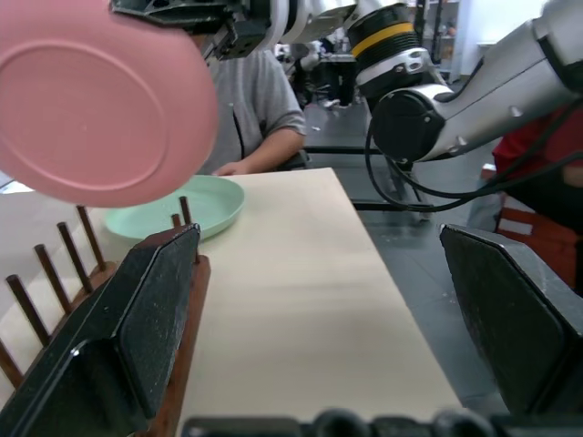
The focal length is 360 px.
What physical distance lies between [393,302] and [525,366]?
0.290 metres

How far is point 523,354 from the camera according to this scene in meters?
0.068

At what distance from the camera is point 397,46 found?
1.037 ft

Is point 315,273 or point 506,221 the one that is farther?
point 506,221

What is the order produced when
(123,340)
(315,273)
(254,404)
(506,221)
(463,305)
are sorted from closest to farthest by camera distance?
(123,340)
(463,305)
(254,404)
(315,273)
(506,221)

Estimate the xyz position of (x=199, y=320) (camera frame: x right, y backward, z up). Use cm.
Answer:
(-8.5, -33.1, -9.3)

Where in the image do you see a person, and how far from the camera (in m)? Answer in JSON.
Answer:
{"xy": [260, 104], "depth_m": 0.946}

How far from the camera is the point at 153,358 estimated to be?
0.229 feet

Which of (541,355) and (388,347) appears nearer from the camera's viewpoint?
(541,355)

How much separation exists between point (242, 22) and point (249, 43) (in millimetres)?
18

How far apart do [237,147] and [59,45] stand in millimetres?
751

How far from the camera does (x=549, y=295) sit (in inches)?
2.53

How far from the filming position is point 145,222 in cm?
49.1

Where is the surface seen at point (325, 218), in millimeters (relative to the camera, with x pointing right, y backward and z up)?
(47, -504, 2)

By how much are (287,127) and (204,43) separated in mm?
693

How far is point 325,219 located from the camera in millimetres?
502

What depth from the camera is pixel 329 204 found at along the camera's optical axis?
54.2 cm

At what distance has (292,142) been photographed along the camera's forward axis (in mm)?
942
